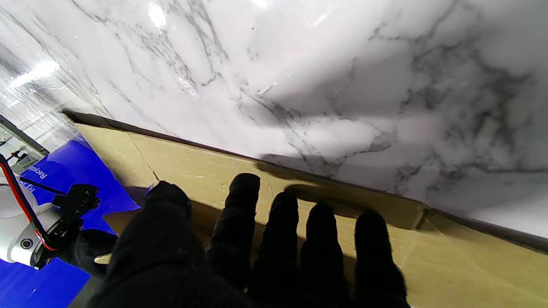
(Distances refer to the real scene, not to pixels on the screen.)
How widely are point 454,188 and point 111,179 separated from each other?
51.1 centimetres

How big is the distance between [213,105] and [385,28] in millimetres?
102

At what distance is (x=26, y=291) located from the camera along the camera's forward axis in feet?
1.15

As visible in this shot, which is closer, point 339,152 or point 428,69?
point 428,69

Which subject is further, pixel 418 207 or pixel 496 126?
pixel 418 207

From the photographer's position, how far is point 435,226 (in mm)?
116

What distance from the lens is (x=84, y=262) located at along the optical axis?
0.28m

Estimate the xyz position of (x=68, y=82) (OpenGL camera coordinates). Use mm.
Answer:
(-207, 84, -239)

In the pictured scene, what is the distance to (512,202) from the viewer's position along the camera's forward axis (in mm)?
96

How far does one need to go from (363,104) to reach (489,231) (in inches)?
3.49

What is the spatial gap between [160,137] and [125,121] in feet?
0.16

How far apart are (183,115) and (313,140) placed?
0.10 metres

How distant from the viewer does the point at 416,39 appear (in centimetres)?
7.1

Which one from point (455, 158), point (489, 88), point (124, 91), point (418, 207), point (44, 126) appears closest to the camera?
point (489, 88)

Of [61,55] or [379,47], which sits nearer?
[379,47]

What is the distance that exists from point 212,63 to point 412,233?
140 mm

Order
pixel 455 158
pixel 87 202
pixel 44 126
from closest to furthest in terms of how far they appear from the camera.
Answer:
pixel 455 158
pixel 87 202
pixel 44 126

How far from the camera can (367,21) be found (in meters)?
0.07

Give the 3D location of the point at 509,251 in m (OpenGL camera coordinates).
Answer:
(0.112, -0.041, -0.106)

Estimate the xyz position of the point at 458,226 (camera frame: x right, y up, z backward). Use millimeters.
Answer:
(93, -31, -113)

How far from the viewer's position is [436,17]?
65 millimetres

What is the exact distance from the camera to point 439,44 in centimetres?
6.9

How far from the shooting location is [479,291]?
5.19 inches
